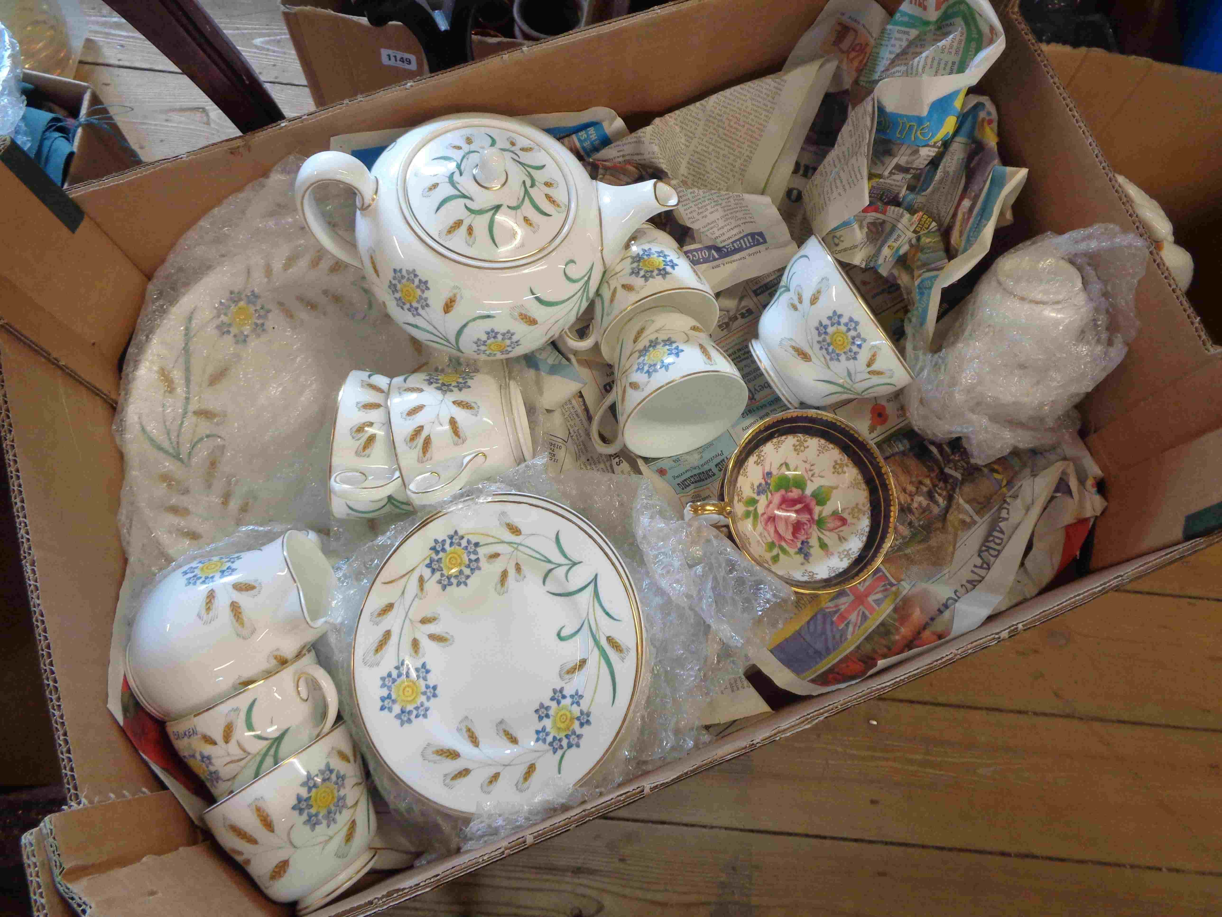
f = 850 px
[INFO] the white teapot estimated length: 22.0 cm.
